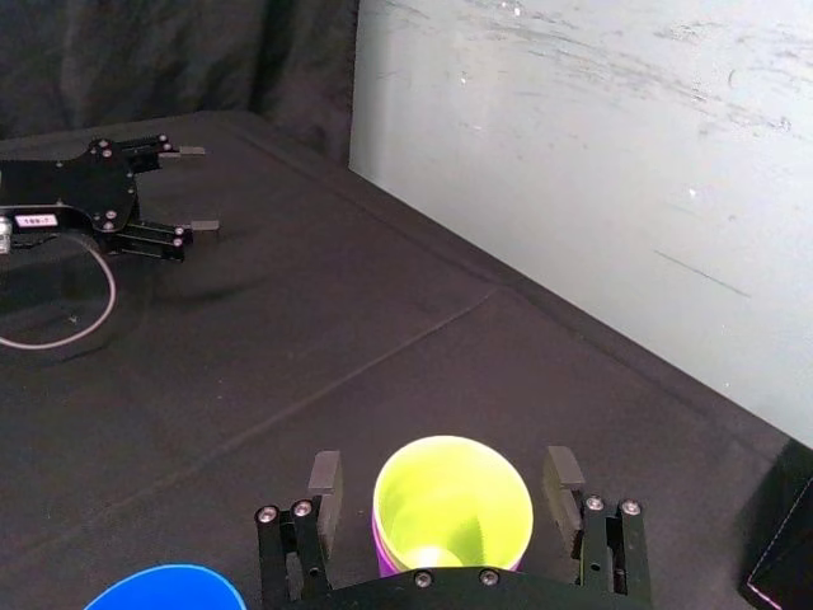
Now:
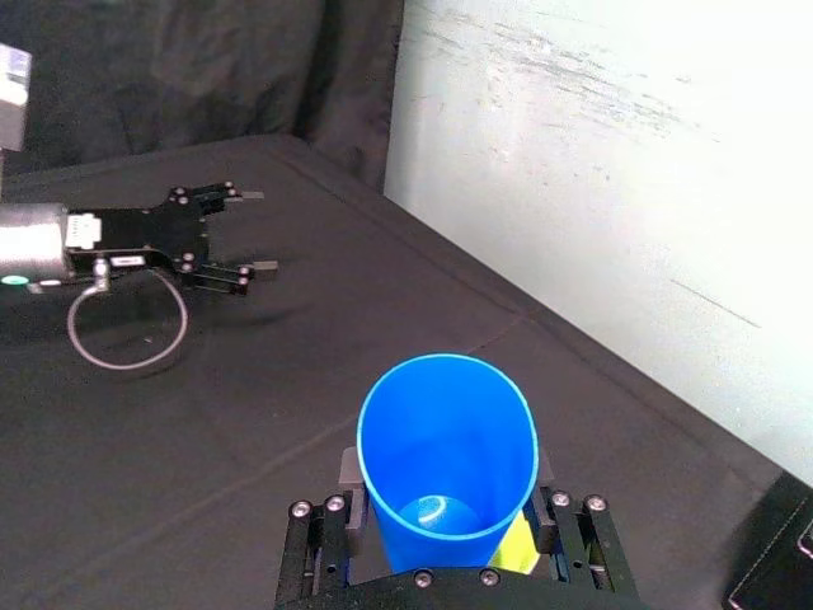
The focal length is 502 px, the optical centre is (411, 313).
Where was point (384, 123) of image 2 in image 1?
[346, 99]
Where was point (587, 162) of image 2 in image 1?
[562, 130]
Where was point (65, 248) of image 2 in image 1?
out of view
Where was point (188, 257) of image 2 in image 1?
[111, 215]
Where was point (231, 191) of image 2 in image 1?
[166, 145]
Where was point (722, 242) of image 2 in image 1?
[706, 207]
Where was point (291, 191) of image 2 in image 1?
[247, 164]
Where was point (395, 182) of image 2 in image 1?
[361, 162]
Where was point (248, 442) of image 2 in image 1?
[187, 429]
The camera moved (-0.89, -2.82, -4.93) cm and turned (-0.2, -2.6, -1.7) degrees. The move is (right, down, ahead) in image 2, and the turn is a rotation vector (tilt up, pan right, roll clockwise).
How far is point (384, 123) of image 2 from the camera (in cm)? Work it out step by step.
Match in image 1: (346, 99)
Lens distortion: small
With the camera's turn undone = (346, 99) rotated by (0.2, 2.6, 1.7) degrees = (375, 96)
Shift in y = 96 - 123 = -27 px
Pixels from centre = 96 - 313 = -217 px
Depth = (focal length * move down - pixels from centre * move ahead) / shift = (502 * (-2.82) - (-217) * (-4.93)) / (-27) = (-1415.64 - 1069.81) / (-27) = -2485.45 / (-27) = 92.1 cm
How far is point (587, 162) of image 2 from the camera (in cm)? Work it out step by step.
Match in image 1: (562, 130)
Lens distortion: small
With the camera's turn undone = (562, 130) rotated by (0.2, 2.6, 1.7) degrees = (593, 130)
Shift in y = 130 - 162 = -32 px
Pixels from centre = 130 - 313 = -183 px
Depth = (focal length * move down - pixels from centre * move ahead) / shift = (502 * (-2.82) - (-183) * (-4.93)) / (-32) = (-1415.64 - 902.19) / (-32) = -2317.83 / (-32) = 72.4 cm
